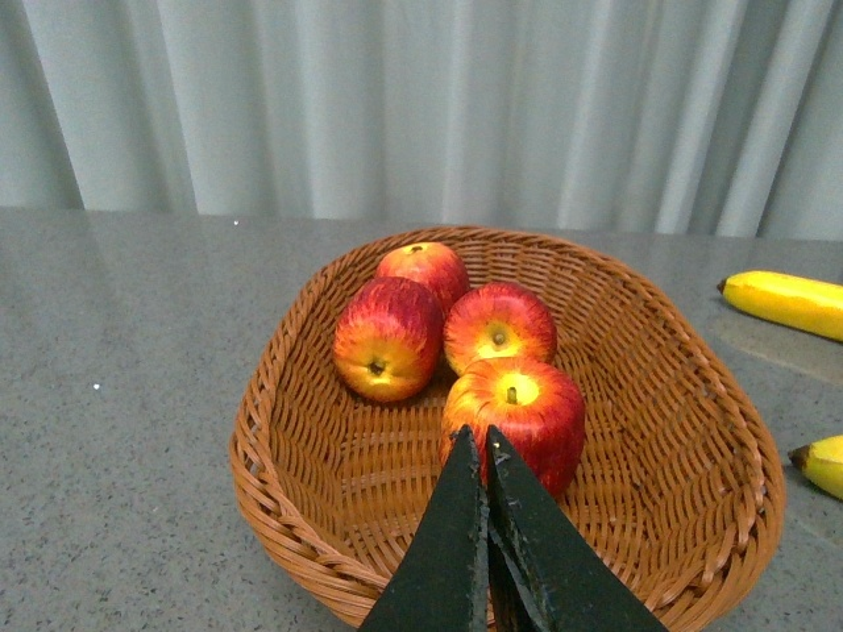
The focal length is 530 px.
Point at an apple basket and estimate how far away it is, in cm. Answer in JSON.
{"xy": [675, 494], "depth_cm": 24.3}
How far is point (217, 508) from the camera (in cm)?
26.7
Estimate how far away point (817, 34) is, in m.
0.517
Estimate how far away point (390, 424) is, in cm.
31.1
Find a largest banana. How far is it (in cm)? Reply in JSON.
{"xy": [804, 303], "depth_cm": 41.9}
